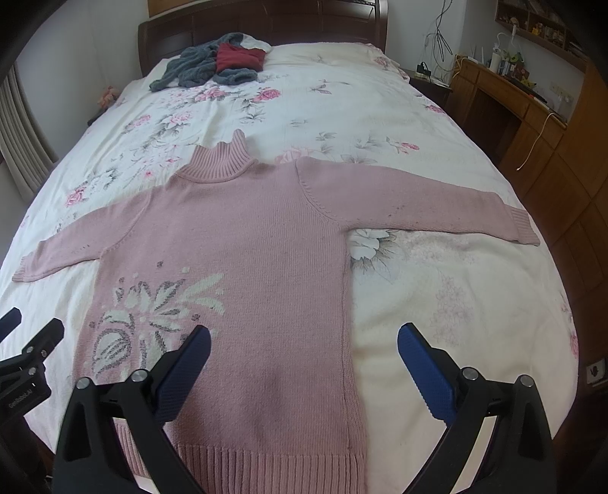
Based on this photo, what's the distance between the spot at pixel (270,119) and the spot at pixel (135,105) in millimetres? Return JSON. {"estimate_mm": 818}
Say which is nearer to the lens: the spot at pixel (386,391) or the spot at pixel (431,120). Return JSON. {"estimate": "spot at pixel (386,391)"}
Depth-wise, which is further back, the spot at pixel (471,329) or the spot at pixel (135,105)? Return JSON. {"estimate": "spot at pixel (135,105)"}
